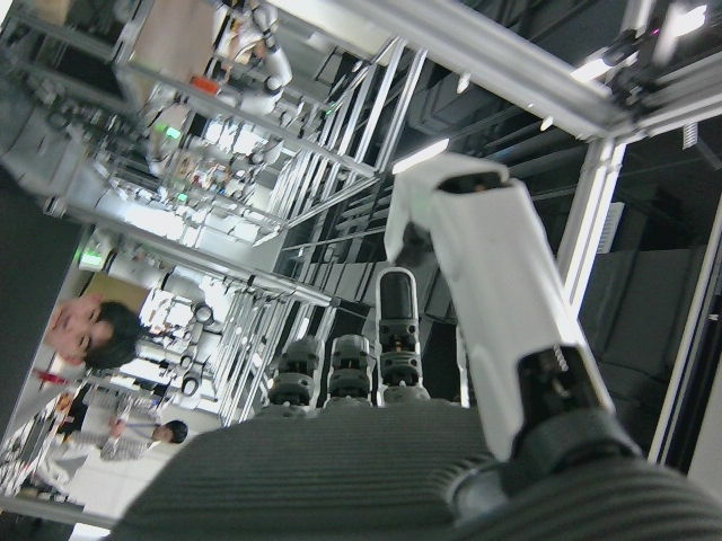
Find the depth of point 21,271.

614 millimetres

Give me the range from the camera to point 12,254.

611 millimetres

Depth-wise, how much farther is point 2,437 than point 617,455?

566 millimetres

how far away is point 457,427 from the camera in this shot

96 millimetres

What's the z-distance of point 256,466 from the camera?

87 millimetres

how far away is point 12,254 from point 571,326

688 millimetres

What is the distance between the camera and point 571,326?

88 millimetres

